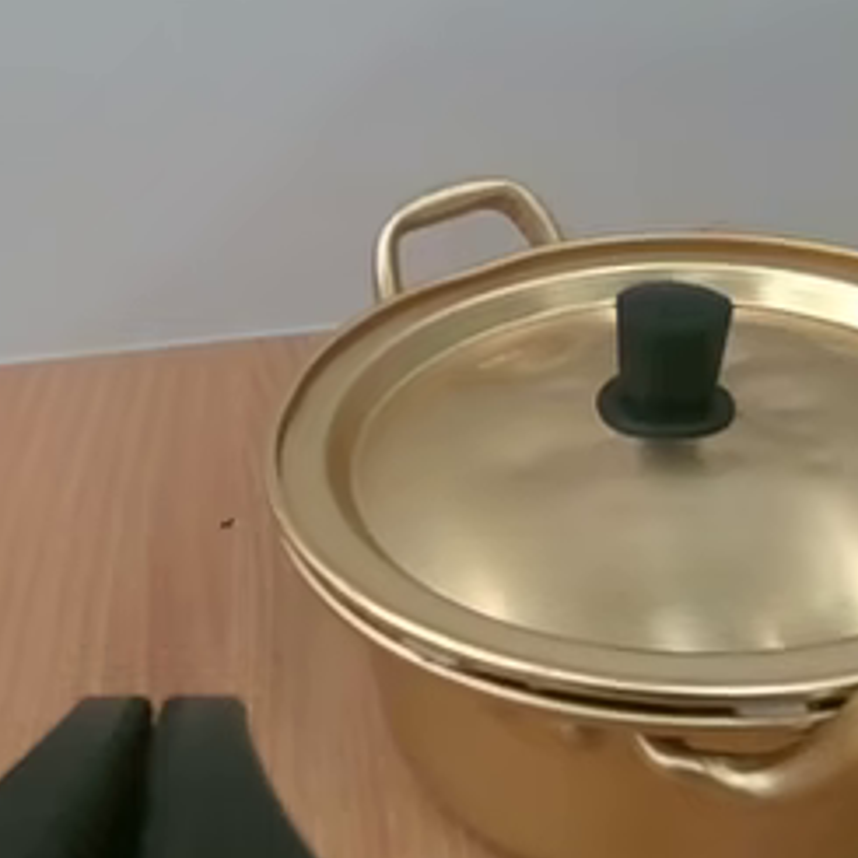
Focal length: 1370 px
<question>How big is the black knob along its longest side?</question>
<answer>3.1 centimetres</answer>
<question>How wide is the black knob, so I know how far to open the claw?</question>
<answer>2.0 centimetres</answer>
<question>How far away does the black knob sit from the point where this was shot?</question>
<answer>26.5 centimetres</answer>
<question>what is distance of the pot to the camera</question>
<answer>25.0 centimetres</answer>
